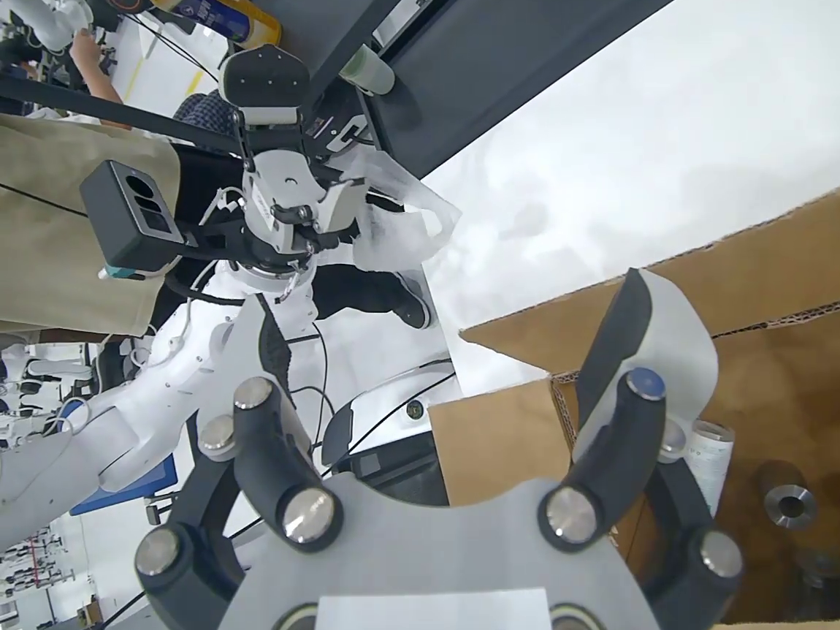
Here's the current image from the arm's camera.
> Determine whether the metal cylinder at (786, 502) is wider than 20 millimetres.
yes
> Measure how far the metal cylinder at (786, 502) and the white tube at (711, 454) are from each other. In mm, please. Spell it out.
seventy millimetres
